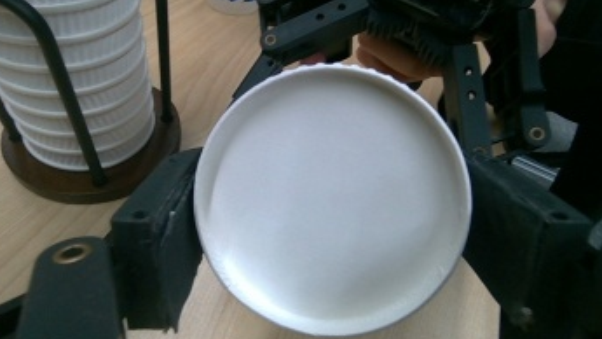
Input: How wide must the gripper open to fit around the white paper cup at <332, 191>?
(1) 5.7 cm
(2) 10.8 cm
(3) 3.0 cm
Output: 1
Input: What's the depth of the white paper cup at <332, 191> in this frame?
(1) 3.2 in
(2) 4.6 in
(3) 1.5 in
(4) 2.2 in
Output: 1
